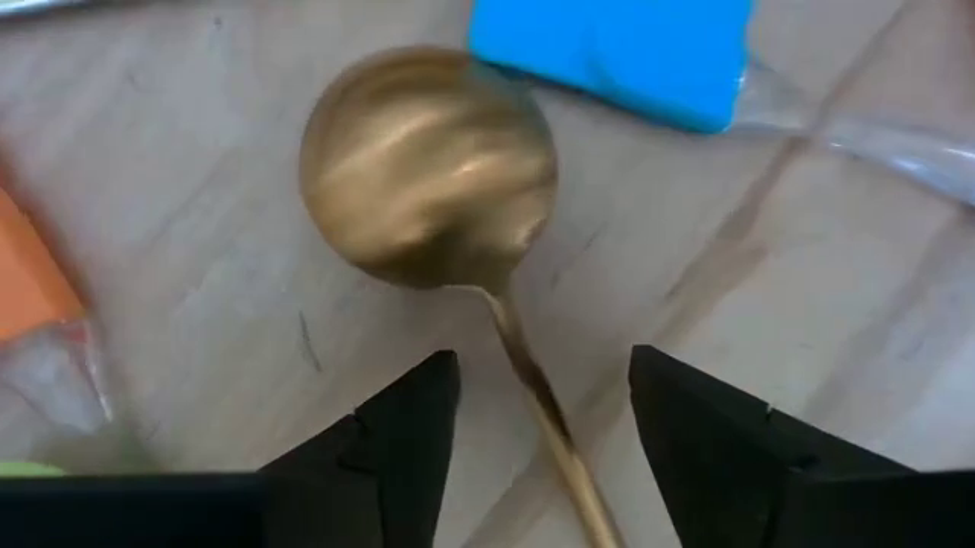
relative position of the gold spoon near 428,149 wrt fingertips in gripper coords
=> 2.2 cm to the left / 4.7 cm up / 0.3 cm back
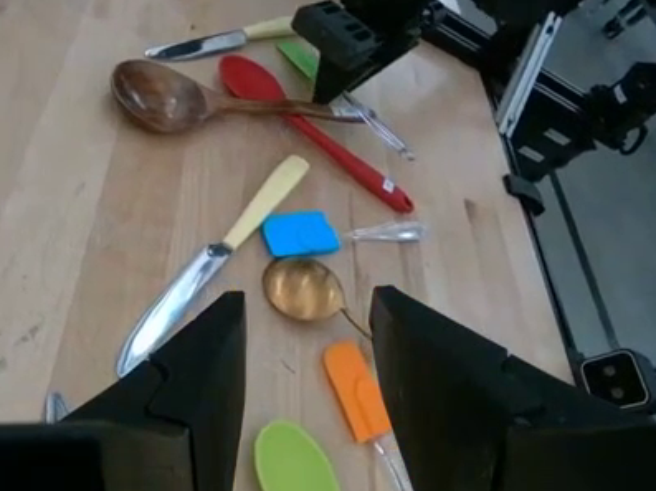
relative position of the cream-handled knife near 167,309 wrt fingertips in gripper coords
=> 5.9 cm to the left / 9.7 cm down / 16.7 cm forward
